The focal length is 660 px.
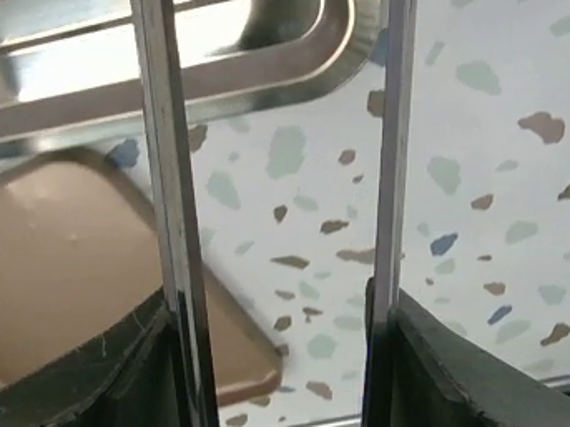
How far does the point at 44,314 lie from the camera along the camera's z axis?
364 mm

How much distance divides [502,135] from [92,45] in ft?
0.54

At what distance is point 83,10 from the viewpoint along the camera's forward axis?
243 mm

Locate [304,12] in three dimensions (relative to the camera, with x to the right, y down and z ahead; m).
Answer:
(0.007, -0.072, 0.234)

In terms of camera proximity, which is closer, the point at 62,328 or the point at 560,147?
the point at 560,147

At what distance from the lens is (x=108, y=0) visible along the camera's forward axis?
239mm

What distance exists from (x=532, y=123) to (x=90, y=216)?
20.1 centimetres

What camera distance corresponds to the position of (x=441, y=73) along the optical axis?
0.25 metres

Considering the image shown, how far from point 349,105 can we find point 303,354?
16.3 centimetres

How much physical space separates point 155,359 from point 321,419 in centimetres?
32.8

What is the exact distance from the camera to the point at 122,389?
85mm

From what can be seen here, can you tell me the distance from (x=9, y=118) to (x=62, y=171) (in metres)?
0.03

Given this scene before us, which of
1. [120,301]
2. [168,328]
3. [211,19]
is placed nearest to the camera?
[168,328]

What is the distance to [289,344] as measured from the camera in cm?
36.1

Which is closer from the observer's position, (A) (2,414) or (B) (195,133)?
(A) (2,414)

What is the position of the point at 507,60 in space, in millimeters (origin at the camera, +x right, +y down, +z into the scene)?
(82, -56, 240)

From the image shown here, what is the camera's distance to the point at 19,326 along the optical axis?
372mm

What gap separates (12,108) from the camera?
274 millimetres

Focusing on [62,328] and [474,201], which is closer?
[474,201]

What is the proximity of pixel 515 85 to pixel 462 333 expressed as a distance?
14.7 cm

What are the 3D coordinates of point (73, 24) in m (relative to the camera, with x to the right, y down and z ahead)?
(-0.080, -0.072, 0.246)

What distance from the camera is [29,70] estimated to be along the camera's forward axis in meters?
0.26

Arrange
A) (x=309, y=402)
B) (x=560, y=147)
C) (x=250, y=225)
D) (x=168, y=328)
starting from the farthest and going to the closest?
(x=309, y=402) > (x=250, y=225) > (x=560, y=147) > (x=168, y=328)
